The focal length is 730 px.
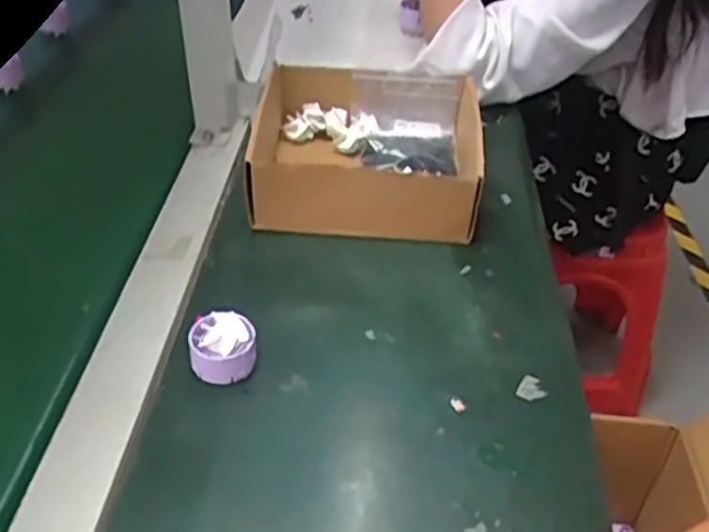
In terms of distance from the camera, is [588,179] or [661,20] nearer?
[661,20]

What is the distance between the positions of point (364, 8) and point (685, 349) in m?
0.95

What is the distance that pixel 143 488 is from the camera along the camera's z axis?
0.44 metres

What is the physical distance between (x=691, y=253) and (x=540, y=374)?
135.7 cm

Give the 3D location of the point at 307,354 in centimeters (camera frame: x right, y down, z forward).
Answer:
(-3.5, 6.6, 54.2)

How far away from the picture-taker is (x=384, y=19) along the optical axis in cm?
96.4

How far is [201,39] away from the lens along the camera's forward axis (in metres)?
0.70

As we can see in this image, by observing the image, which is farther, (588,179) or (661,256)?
(661,256)

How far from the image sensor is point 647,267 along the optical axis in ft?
3.72

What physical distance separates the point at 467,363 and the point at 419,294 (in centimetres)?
7.8

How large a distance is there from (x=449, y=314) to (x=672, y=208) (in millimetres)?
1405

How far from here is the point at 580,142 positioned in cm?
99.7

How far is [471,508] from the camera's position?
17.68 inches

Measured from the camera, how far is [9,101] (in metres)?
0.82

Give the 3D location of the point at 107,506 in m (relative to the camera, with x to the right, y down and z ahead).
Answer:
(-0.146, 0.142, 0.435)

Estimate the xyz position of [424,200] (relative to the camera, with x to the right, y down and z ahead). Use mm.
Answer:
(58, -54, 610)

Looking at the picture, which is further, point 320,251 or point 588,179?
point 588,179

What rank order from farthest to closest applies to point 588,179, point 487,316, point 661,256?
1. point 661,256
2. point 588,179
3. point 487,316

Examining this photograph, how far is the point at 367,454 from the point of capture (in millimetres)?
480

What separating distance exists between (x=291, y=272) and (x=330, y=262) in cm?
3.5

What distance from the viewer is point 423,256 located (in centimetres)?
62.7

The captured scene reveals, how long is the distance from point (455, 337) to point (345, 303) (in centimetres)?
9.2

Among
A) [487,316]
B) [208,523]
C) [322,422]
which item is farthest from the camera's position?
[487,316]
